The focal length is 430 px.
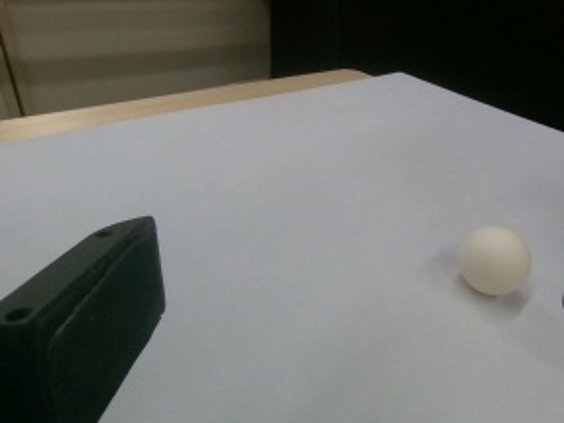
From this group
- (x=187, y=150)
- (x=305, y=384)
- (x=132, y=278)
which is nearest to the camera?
(x=132, y=278)

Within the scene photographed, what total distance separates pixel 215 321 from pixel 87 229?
113mm

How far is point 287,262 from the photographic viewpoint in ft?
0.857

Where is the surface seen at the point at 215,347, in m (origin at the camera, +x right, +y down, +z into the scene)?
(-0.031, 0.065, 0.209)

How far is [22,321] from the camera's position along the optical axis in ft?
0.177

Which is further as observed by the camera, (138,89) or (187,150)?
(138,89)

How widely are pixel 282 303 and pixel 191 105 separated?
1.125 feet

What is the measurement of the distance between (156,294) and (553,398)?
198 mm

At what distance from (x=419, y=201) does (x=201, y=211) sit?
0.166 metres

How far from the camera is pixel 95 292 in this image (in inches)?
2.68

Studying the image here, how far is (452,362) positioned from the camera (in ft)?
0.676

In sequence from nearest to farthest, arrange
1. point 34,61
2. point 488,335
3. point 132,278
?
point 132,278, point 488,335, point 34,61

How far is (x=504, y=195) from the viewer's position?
1.127 feet

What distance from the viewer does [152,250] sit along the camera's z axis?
3.37 inches

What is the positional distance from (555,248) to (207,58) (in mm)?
1633

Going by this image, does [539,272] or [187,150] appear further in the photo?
[187,150]

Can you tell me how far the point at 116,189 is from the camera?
1.039 feet

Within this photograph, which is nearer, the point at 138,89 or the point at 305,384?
the point at 305,384

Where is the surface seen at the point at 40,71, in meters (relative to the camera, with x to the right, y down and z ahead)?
(-0.752, -0.437, 1.392)

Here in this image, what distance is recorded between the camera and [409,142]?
0.417 m

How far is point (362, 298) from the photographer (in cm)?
23.9

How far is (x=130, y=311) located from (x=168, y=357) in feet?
0.445

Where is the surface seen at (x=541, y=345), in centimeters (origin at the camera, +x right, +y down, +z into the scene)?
(13.8, 7.2, 21.6)
